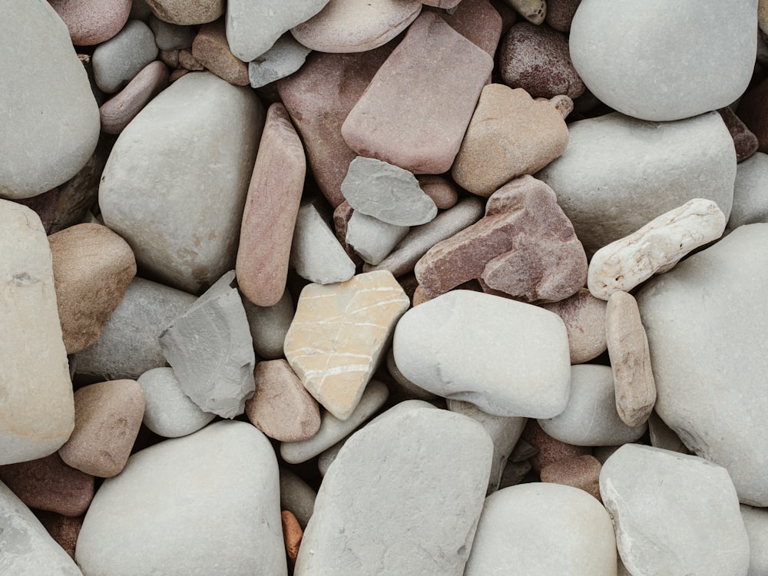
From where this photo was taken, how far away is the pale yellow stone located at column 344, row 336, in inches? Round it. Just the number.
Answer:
22
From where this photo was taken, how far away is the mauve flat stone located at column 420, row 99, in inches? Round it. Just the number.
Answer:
22
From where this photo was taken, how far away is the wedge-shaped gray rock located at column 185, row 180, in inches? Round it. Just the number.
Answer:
21
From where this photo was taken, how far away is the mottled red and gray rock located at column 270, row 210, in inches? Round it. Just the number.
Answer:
21
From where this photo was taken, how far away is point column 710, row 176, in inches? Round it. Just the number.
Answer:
22
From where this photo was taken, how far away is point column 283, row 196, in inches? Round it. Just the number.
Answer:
21
